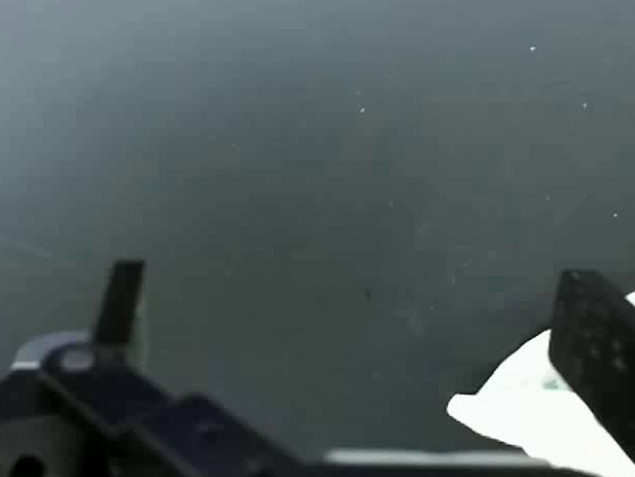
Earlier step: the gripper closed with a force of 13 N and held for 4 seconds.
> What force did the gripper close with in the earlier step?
13 N
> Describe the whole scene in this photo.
A camera looks down at a dark grey surface scattered with small pale specks. Dark gripper parts reach in from the lower left and the right. A bright white, irregularly shaped item that looks like cloth or paper lies at the lower right, partly hidden by a gripper finger.
> the depth at the spot at (250, 71)? I need it in mm.
511 mm
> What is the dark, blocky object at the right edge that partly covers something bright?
It appears to be one of the gripper's fingers.
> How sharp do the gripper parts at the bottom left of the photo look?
They look blurry and out of focus.
